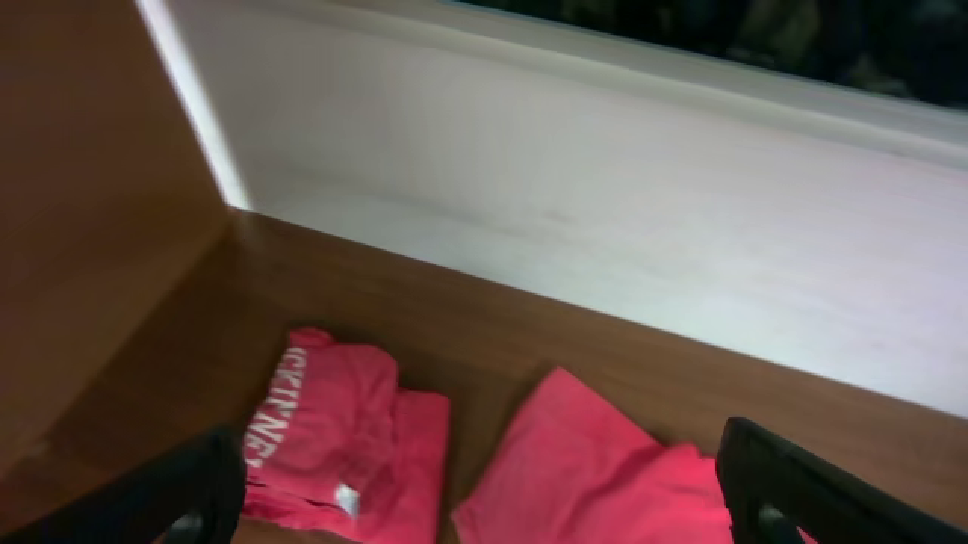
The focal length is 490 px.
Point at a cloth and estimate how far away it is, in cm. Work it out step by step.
Position in the image: (344, 443)
Endpoints: (252, 418), (444, 456)
Size in the image = sqrt((444 - 252)**2 + (456 - 418)**2) = 196 px
Actual size ~ 22.4 cm
Depth = focal length * actual size / size in the image = 490 * 22.4 / 196 = 56.0 cm
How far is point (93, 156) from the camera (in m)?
0.558
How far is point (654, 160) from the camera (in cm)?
54.5
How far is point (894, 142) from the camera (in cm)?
45.5
